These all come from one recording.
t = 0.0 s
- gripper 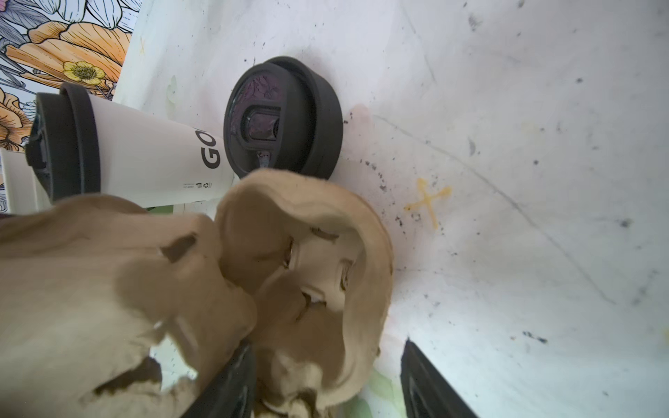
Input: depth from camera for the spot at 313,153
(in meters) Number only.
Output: 0.143
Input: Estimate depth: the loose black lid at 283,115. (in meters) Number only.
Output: 0.131
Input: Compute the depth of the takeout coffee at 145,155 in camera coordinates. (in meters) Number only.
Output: 0.174
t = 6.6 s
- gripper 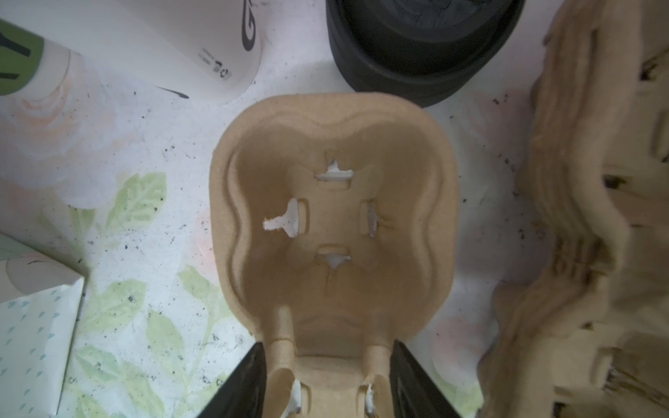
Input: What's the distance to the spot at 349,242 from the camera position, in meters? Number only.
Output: 0.139
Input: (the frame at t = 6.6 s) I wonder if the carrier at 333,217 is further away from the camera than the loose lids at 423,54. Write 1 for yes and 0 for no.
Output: 1
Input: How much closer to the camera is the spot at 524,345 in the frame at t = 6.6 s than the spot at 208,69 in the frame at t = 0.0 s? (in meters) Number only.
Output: 0.172
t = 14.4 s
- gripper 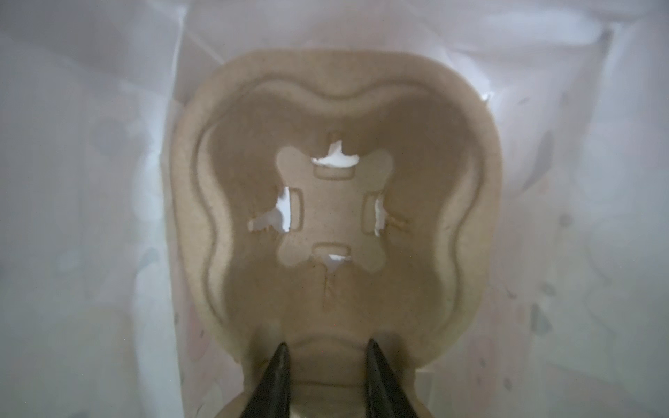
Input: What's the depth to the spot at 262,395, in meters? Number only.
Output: 0.067
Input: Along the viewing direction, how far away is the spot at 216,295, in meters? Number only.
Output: 0.082
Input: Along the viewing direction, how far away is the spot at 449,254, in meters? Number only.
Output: 0.080
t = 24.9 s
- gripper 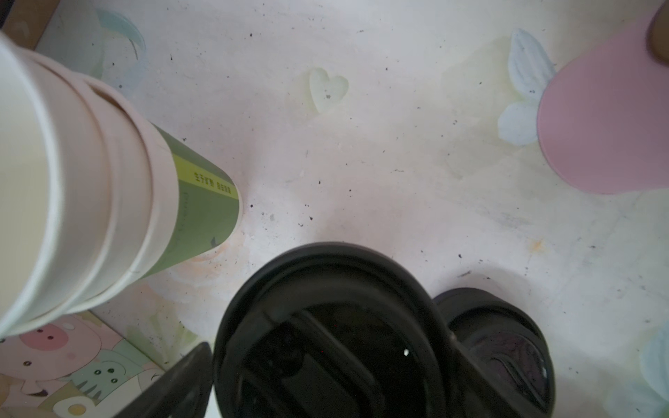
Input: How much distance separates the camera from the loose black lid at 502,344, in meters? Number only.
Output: 0.152
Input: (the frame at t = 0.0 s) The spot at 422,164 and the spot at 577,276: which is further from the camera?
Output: spot at 422,164
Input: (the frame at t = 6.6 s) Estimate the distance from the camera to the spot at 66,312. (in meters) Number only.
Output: 0.156
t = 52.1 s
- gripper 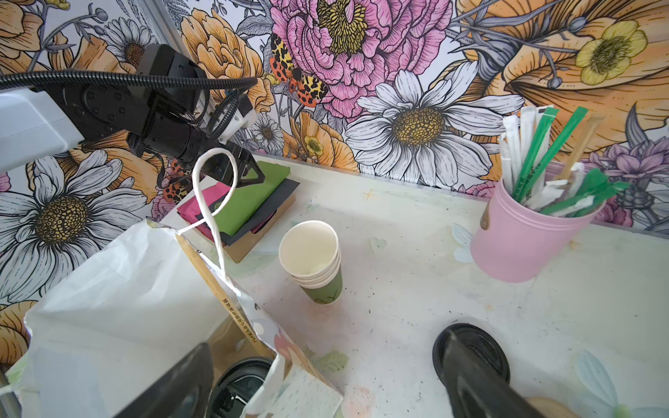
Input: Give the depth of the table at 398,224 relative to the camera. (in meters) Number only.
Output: 0.501
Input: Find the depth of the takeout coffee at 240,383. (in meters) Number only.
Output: 0.229
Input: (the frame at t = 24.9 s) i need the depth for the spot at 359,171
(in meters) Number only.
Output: 0.194
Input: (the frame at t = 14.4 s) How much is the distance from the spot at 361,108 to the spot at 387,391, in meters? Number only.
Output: 0.085
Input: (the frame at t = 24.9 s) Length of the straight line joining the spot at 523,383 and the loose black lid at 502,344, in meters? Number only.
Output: 0.028
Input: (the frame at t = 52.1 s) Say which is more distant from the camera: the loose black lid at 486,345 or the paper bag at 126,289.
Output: loose black lid
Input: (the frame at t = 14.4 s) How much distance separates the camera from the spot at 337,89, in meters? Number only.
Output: 0.076
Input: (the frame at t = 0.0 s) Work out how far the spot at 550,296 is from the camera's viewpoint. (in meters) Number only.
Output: 0.101
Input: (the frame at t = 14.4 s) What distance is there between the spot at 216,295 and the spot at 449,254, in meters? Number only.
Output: 0.081
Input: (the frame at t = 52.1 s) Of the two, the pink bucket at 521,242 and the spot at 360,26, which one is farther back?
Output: spot at 360,26
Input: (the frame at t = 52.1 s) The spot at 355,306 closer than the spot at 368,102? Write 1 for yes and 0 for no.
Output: 1
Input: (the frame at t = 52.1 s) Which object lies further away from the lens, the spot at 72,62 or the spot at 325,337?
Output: spot at 72,62
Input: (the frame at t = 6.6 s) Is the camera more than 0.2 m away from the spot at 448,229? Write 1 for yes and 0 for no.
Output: 0
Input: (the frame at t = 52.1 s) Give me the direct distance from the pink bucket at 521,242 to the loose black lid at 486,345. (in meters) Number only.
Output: 0.140
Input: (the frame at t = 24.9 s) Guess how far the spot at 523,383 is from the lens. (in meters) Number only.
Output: 0.152
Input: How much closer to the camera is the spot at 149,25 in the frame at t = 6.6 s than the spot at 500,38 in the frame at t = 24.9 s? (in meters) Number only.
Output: 0.114
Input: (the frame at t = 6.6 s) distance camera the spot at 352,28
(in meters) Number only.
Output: 0.104
